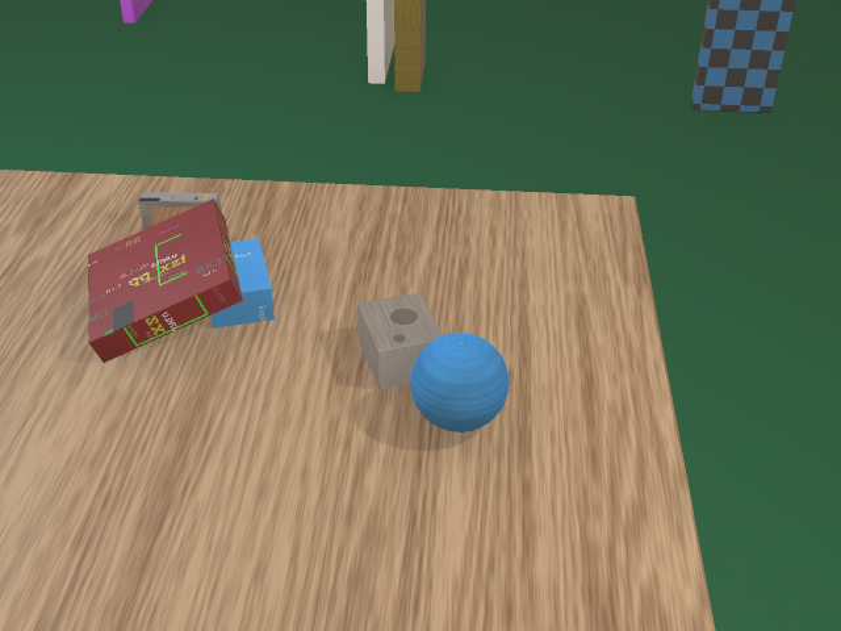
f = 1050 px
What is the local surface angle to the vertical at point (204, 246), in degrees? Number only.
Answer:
70
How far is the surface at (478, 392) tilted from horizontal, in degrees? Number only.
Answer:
65
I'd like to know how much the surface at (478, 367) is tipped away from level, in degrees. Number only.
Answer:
37
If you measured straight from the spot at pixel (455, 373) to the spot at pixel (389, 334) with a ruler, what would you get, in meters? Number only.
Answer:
0.09
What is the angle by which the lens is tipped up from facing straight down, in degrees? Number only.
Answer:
54
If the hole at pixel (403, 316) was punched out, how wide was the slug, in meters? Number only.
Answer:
0.02
